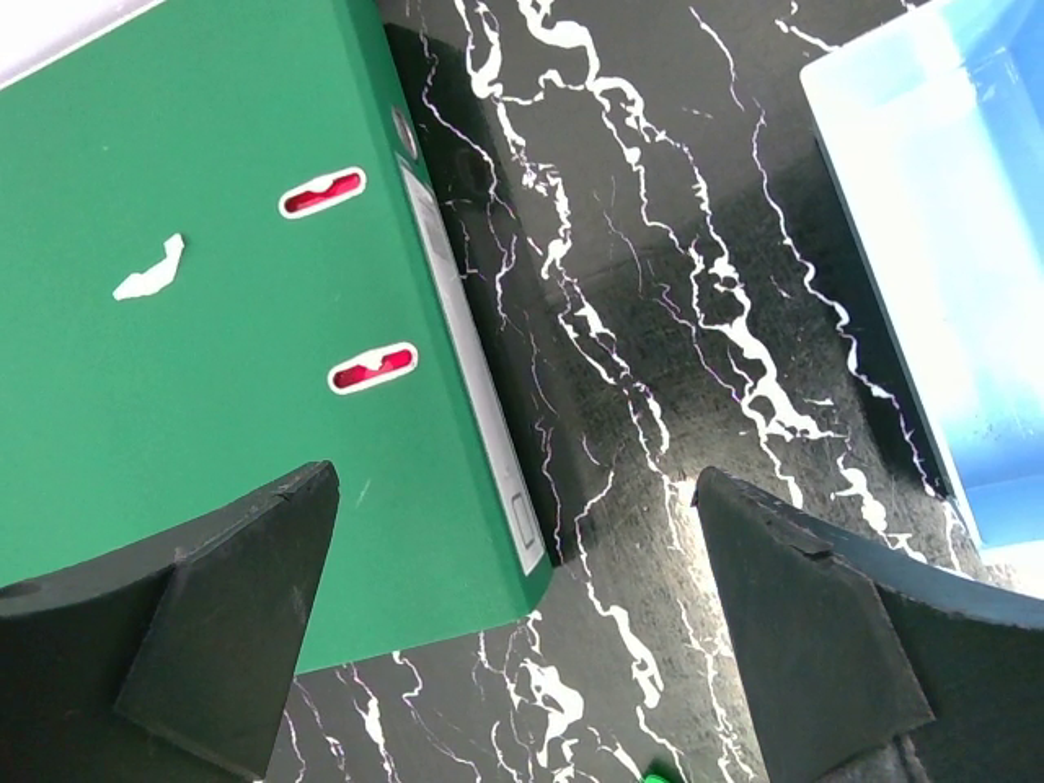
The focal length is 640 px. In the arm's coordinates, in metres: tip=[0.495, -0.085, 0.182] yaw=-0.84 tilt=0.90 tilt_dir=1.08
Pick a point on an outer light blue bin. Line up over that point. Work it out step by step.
Outer light blue bin: at (930, 105)
Spot straight below the gripper: (658, 426)
Gap right in the image: about 0.107 m
Gap up in the image: about 0.133 m
Image right, in the arm's axes = (cos(yaw), sin(yaw)) = (cos(-0.84), sin(-0.84)) = (0.667, -0.745)
Image up, in the arm's axes = (-sin(yaw), cos(yaw)) = (0.745, 0.667)
Move = gap right * image right + gap up * image up = 0.107 * (0.667, -0.745) + 0.133 * (0.745, 0.667) = (0.170, 0.009) m
Target = tip + move = (0.495, -0.085) + (0.170, 0.009) = (0.665, -0.076) m
Distance to move = sqrt(0.170^2 + 0.009^2) = 0.170 m
Lined up to begin with (within 0.02 m)? 0.170 >= 0.02, so no
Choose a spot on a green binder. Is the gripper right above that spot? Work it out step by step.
Green binder: at (234, 309)
Spot straight below the gripper: (658, 426)
Gap right in the image: about -0.170 m
Gap up in the image: about 0.052 m
Image right, in the arm's axes = (cos(yaw), sin(yaw)) = (cos(-0.84), sin(-0.84)) = (0.667, -0.745)
Image up, in the arm's axes = (-sin(yaw), cos(yaw)) = (0.745, 0.667)
Move = gap right * image right + gap up * image up = -0.170 * (0.667, -0.745) + 0.052 * (0.745, 0.667) = (-0.075, 0.161) m
Target = tip + move = (0.495, -0.085) + (-0.075, 0.161) = (0.420, 0.076) m
Distance to move = sqrt((-0.075)^2 + 0.161^2) = 0.178 m
Lined up (within 0.02 m)? 0.178 >= 0.02, so no
